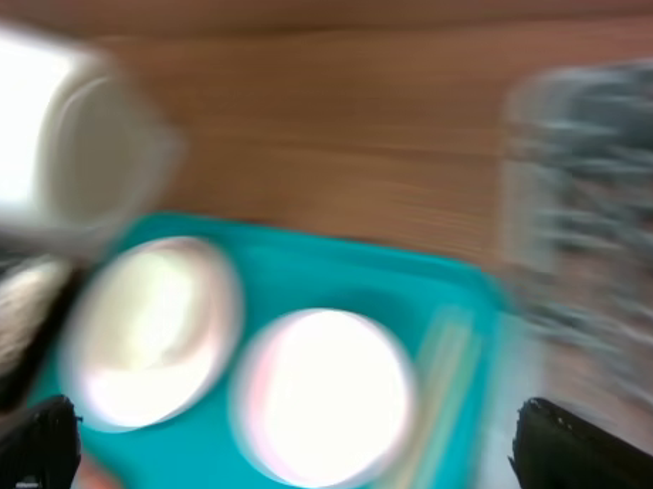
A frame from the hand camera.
The camera sees the pale round plate @ (124,397) at a depth of 43.4 cm.
